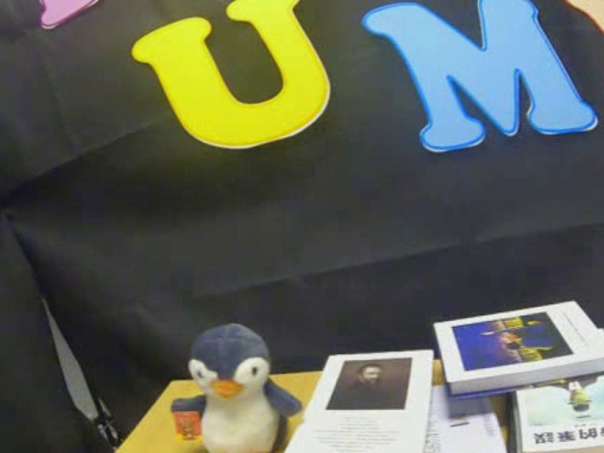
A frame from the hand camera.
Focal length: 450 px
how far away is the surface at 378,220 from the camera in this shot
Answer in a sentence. The surface at 378,220 appears at a camera distance of 0.813 m.
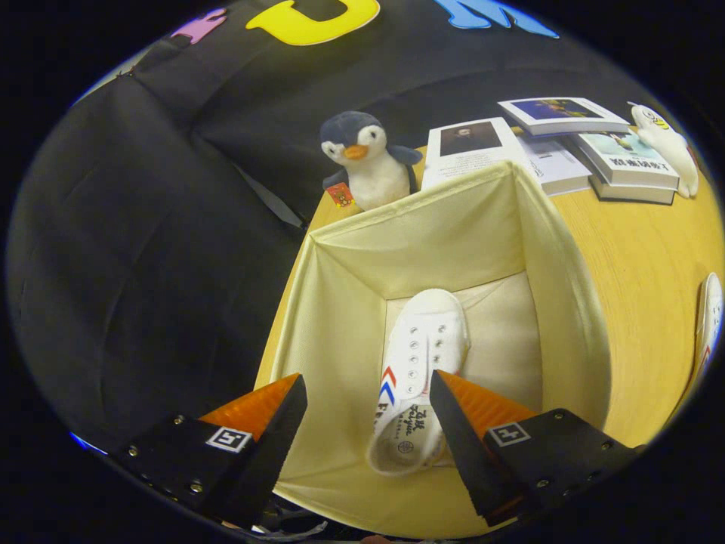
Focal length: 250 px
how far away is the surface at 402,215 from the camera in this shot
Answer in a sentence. The surface at 402,215 appears at a camera distance of 0.197 m.
